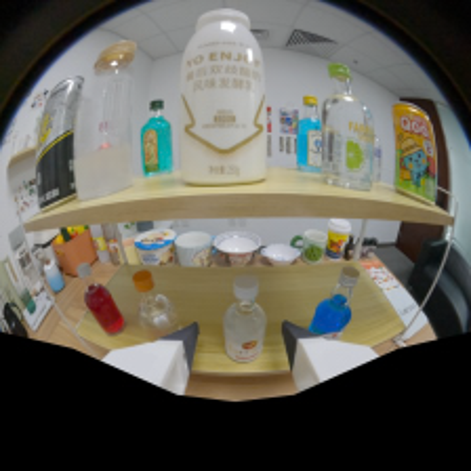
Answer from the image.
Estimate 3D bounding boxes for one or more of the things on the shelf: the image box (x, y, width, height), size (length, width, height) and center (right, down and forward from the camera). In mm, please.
clear bottle with white cap: [223, 275, 44, 87], [35, 25, 98], [8, 83, 144] mm
clear bottle with orange cap: [132, 269, 49, 65], [35, 21, 98], [-72, 82, 153] mm

